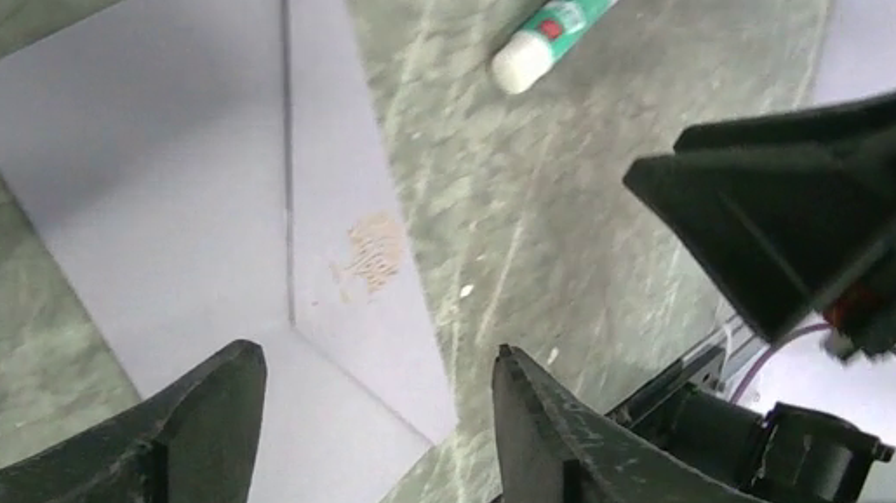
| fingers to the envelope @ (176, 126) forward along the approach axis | 7.2 cm. |
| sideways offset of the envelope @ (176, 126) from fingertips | Left: 5.5 cm. |
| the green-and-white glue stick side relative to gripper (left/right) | Right. |
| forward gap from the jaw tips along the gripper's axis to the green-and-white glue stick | 18.0 cm. |
